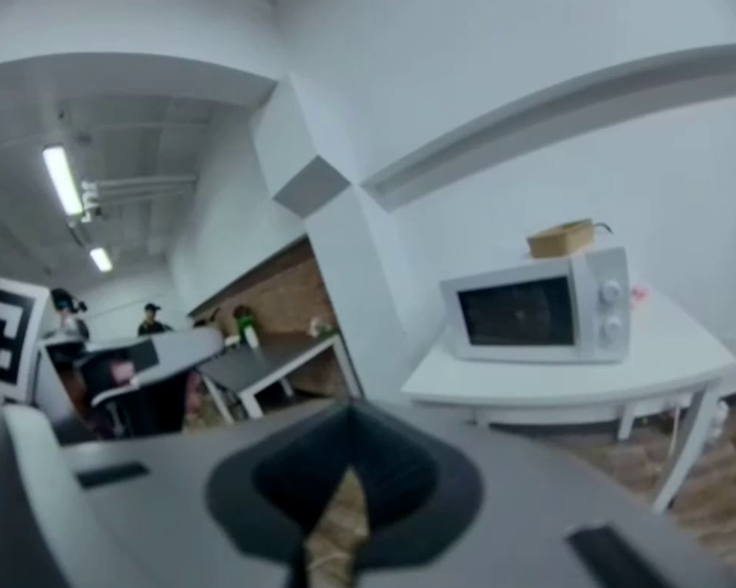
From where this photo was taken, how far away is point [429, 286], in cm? 110.7 cm
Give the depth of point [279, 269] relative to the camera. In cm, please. 182.0 cm
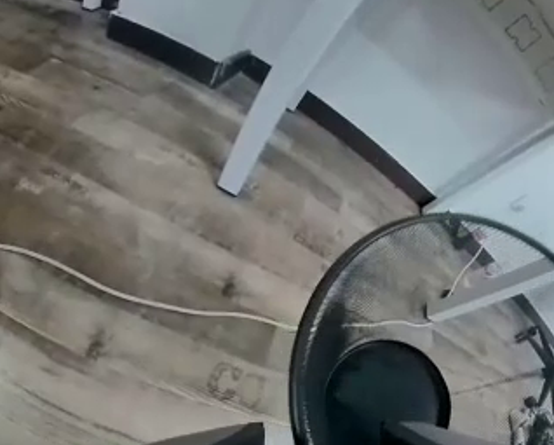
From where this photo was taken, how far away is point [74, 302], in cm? 38.0 cm
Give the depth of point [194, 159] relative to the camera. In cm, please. 66.0 cm
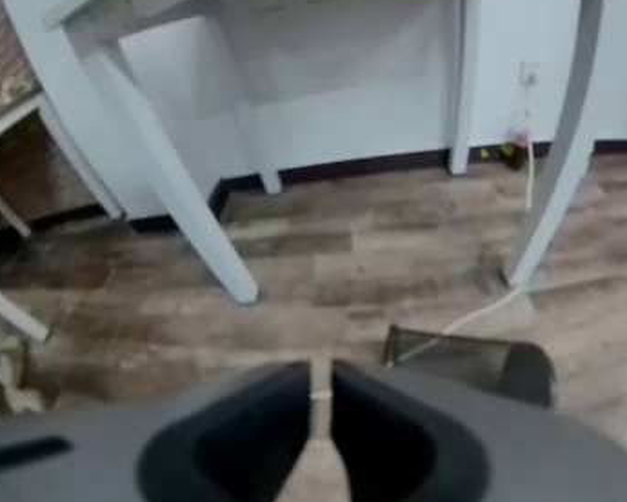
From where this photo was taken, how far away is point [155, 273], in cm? 92.9 cm
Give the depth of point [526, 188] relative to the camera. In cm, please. 83.0 cm
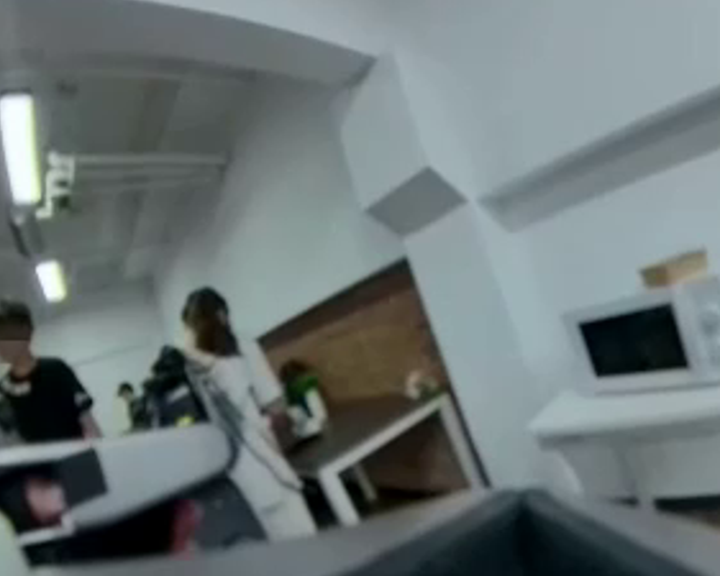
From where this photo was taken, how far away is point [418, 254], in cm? 162.1 cm
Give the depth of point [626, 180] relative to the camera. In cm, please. 103.3 cm
